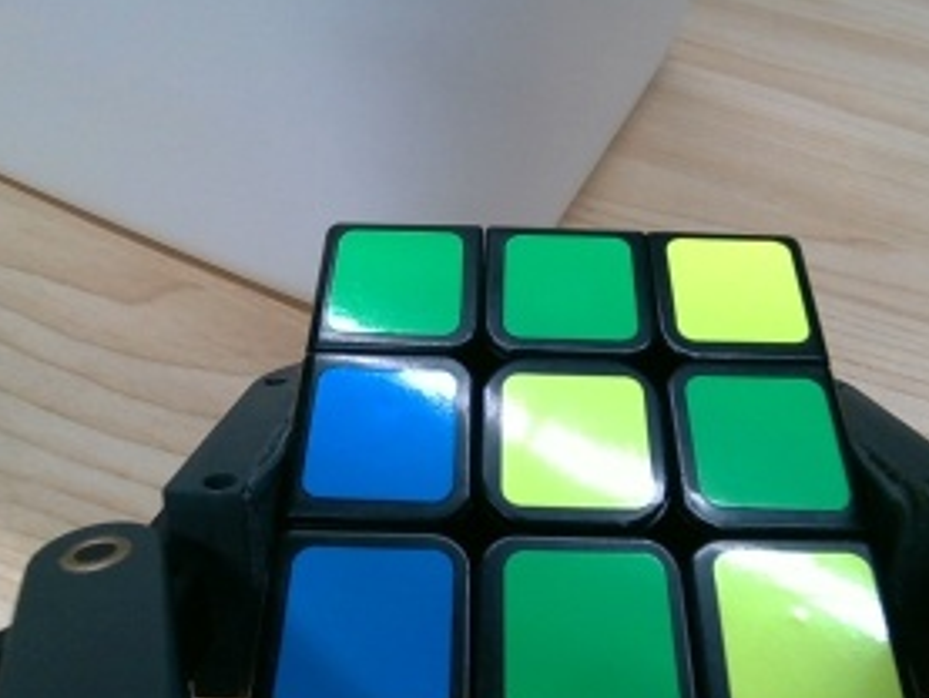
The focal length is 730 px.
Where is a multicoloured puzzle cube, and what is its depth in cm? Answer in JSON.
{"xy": [581, 491], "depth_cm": 7.7}
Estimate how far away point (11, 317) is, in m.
0.190
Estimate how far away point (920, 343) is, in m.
0.183
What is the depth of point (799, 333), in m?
0.087
